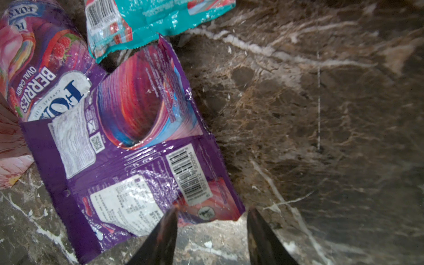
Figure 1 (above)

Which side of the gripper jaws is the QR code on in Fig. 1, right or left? left
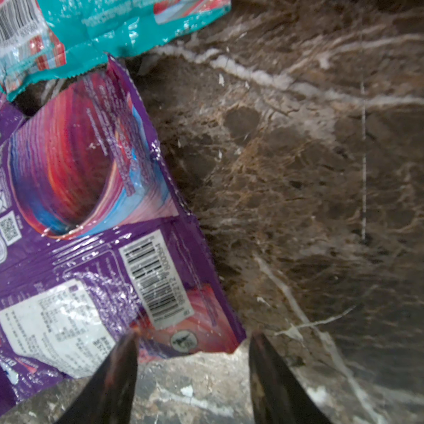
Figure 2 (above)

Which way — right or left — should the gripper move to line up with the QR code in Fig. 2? left
